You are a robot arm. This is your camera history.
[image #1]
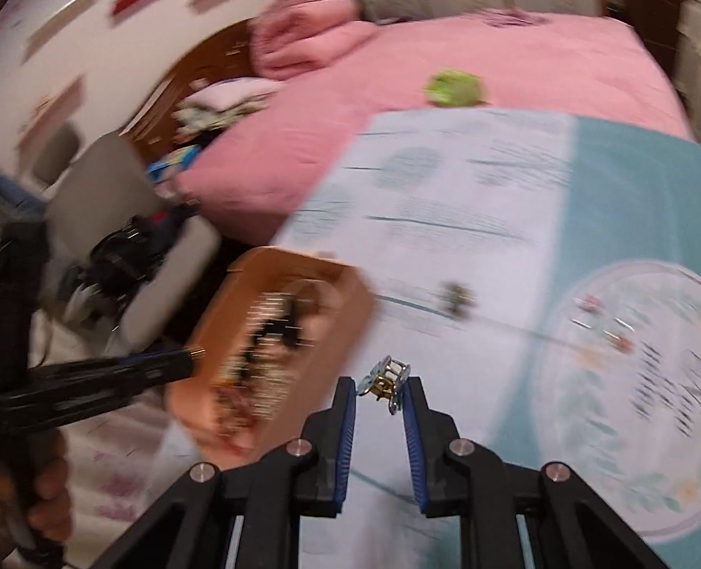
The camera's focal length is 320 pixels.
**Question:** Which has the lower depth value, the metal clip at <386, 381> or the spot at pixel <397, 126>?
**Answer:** the metal clip at <386, 381>

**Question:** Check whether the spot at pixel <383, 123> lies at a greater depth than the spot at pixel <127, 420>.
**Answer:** nope

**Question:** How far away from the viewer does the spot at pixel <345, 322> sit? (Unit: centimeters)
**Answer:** 22.7 cm

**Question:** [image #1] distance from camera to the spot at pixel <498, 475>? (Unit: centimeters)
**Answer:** 6.0 cm

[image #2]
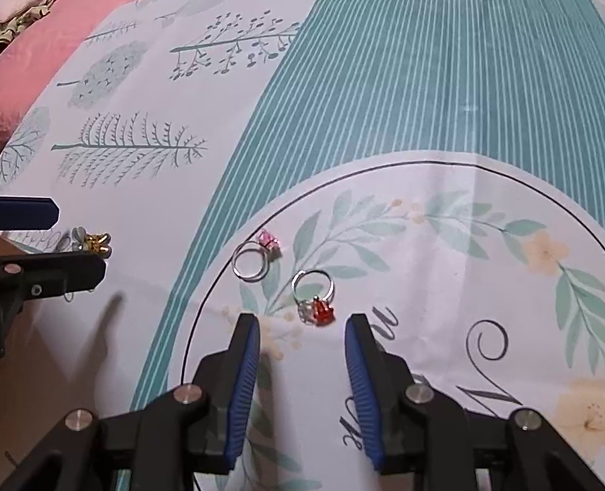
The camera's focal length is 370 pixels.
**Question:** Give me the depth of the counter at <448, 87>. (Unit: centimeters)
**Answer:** 17.1 cm

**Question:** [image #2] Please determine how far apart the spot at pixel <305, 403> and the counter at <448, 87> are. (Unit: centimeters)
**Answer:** 16.7 cm

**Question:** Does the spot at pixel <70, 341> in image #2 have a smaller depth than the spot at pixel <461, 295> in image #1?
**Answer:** yep

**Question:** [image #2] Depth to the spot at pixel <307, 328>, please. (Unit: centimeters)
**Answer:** 13.8 cm

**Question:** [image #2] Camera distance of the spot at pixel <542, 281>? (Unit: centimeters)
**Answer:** 12.1 cm

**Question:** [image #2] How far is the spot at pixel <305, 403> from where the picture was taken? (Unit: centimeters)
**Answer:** 12.6 cm

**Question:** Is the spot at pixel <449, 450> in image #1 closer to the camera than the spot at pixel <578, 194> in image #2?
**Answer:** yep

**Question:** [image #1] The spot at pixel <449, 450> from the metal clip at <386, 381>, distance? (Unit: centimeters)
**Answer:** 5.2 cm

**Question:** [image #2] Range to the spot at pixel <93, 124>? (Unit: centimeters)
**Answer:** 23.4 cm

